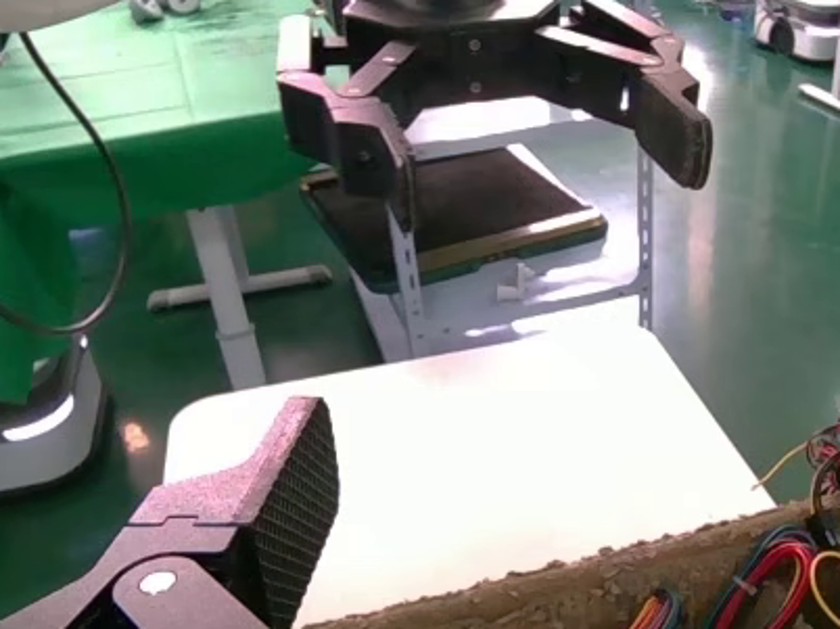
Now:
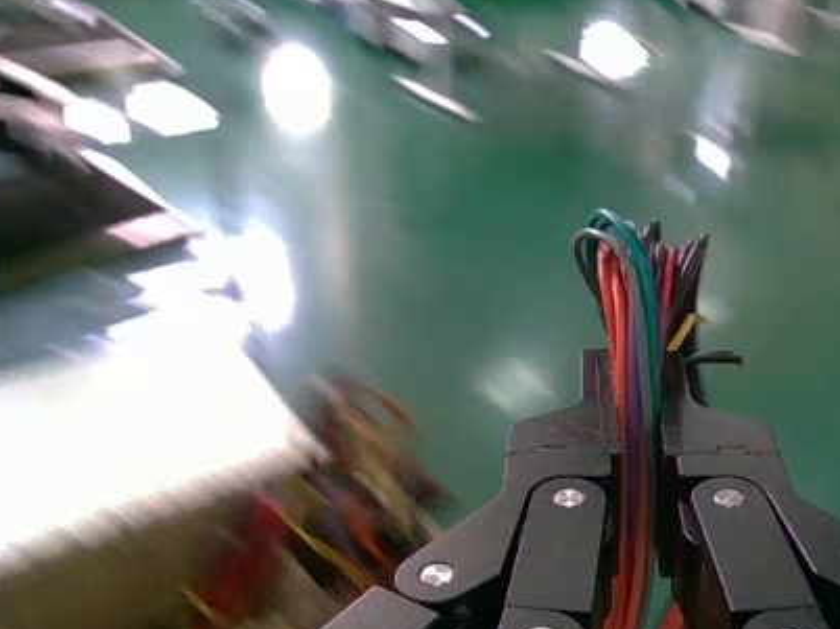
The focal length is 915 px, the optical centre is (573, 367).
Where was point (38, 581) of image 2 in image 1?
[532, 616]
